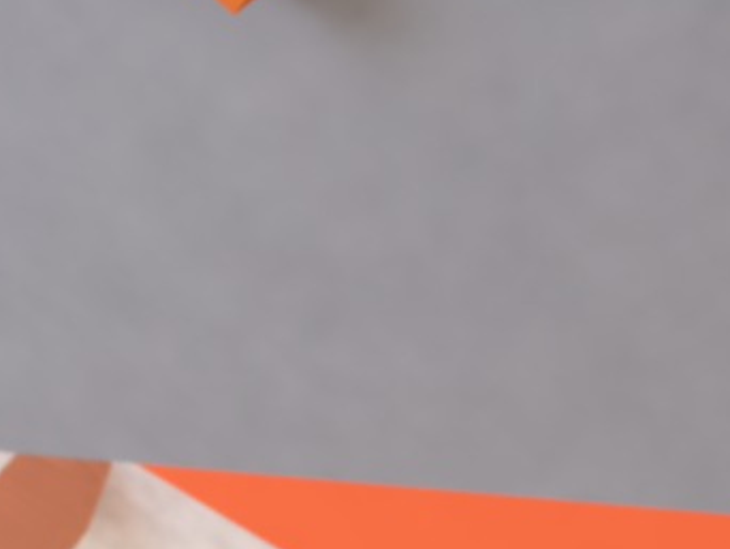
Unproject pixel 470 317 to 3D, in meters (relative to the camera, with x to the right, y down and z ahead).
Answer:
(0.043, 0.017, 0.407)

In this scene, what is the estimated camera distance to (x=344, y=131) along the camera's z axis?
1.251 feet

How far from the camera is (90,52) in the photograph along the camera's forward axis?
1.324ft

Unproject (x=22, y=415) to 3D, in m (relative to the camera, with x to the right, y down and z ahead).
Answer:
(-0.193, 0.079, 0.558)

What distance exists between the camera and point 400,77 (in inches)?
14.22

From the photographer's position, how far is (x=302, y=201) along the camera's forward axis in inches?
16.00

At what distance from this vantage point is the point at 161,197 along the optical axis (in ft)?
1.417

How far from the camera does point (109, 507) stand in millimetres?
1939

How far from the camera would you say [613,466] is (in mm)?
423

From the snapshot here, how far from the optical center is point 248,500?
0.527 m

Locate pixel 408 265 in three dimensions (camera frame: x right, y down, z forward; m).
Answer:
(0.017, -0.003, 0.405)

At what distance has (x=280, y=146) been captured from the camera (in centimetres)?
39.5
